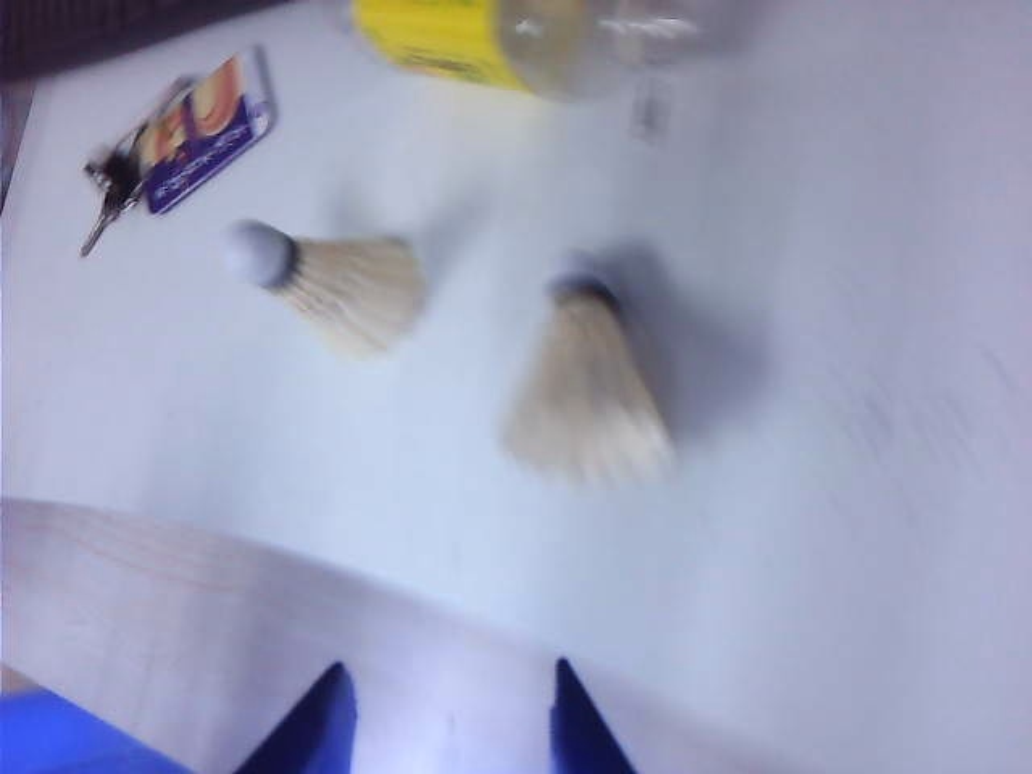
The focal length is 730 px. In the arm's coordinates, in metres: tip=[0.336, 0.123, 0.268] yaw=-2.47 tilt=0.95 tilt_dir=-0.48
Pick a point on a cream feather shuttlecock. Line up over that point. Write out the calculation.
Cream feather shuttlecock: at (360, 289)
Where the gripper would land: (772, 634)
Error right in the picture ≈ -0.158 m
Error up in the picture ≈ 0.140 m
Picture right, in the arm's axes = (cos(yaw), sin(yaw)) = (cos(-2.47), sin(-2.47)) = (-0.783, -0.622)
Picture up, in the arm's axes = (-sin(yaw), cos(yaw)) = (0.622, -0.783)
Move = error right × picture right + error up × picture up = -0.158 × (-0.783, -0.622) + 0.140 × (0.622, -0.783) = (0.211, -0.011) m
Target = tip + move = (0.336, 0.123) + (0.211, -0.011) = (0.547, 0.112) m
Distance to move = √(0.211² + (-0.011)²) = 0.211 m
Lined up before moving (within 0.02 m)? 0.211 ≥ 0.02, so no
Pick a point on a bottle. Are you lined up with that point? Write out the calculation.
Bottle: at (560, 49)
Where the gripper would land: (772, 634)
Error right in the picture ≈ -0.062 m
Error up in the picture ≈ 0.235 m
Picture right, in the arm's axes = (cos(yaw), sin(yaw)) = (cos(-2.47), sin(-2.47)) = (-0.783, -0.622)
Picture up, in the arm's axes = (-sin(yaw), cos(yaw)) = (0.622, -0.783)
Move = error right × picture right + error up × picture up = -0.062 × (-0.783, -0.622) + 0.235 × (0.622, -0.783) = (0.195, -0.145) m
Target = tip + move = (0.336, 0.123) + (0.195, -0.145) = (0.531, -0.022) m
Distance to move = √(0.195² + (-0.145)²) = 0.243 m
Lined up (within 0.02 m)? 0.243 ≥ 0.02, so no
